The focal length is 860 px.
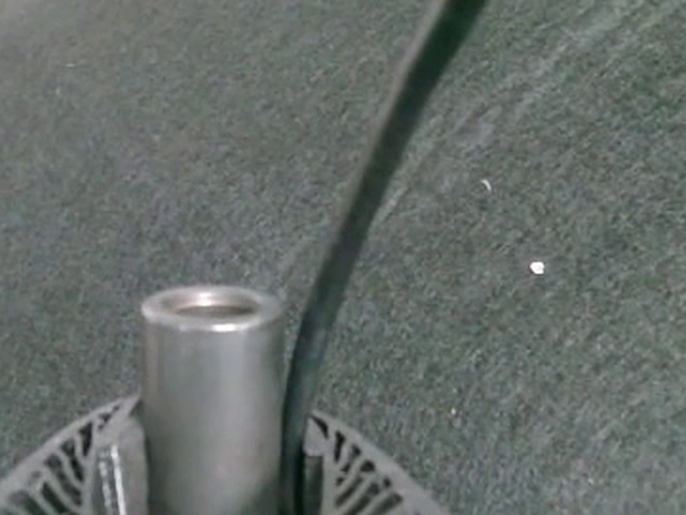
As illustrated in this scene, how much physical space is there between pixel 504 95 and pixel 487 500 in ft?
0.309

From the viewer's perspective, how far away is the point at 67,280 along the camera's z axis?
0.228 m

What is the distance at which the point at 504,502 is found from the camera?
16.1cm

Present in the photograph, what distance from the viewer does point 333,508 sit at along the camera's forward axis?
0.343ft

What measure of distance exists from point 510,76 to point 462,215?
38mm

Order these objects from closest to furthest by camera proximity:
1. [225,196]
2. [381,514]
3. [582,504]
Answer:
[381,514], [582,504], [225,196]

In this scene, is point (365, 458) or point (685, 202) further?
point (685, 202)

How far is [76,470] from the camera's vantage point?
0.106 metres

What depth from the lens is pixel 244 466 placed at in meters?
0.115

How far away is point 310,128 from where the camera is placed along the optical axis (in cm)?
22.4

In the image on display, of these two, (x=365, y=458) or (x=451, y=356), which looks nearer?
(x=365, y=458)

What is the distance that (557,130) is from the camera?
0.198 m

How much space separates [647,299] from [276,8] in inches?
5.43

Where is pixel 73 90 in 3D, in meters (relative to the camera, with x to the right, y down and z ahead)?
(-0.085, -0.053, 0.269)

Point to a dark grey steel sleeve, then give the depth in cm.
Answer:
[209,388], 11.1 cm

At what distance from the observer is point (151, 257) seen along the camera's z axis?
22.1 cm

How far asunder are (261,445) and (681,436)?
8.0 cm

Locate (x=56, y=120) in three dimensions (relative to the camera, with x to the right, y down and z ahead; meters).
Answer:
(-0.090, -0.043, 0.264)
